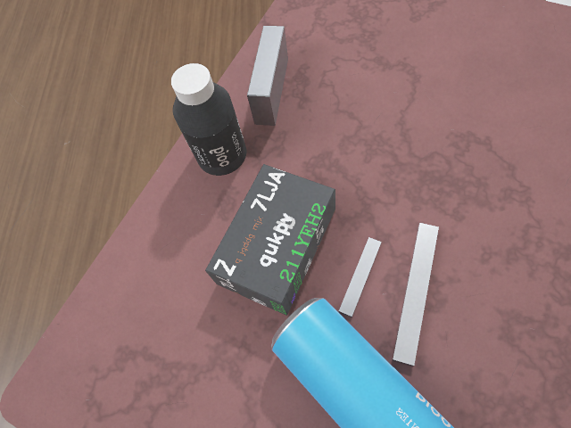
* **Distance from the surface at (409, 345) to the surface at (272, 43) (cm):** 30 centimeters
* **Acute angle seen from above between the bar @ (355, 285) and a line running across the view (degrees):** 65 degrees
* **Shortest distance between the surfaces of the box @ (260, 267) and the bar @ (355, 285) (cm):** 4 centimeters
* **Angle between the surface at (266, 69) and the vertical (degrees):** 90 degrees
